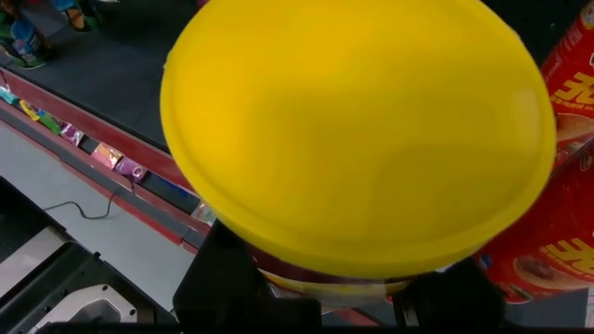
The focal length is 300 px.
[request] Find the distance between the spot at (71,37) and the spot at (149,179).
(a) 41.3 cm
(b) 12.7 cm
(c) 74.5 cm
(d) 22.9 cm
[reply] (a)
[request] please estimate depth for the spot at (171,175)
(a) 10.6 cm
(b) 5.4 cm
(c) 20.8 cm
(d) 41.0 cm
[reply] (d)
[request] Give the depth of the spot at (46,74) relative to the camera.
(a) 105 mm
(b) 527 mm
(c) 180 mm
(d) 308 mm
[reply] (b)
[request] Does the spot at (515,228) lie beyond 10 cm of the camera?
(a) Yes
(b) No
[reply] (a)
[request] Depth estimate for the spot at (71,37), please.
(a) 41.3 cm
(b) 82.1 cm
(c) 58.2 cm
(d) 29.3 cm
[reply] (c)
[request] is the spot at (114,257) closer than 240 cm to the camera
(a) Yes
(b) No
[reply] (a)
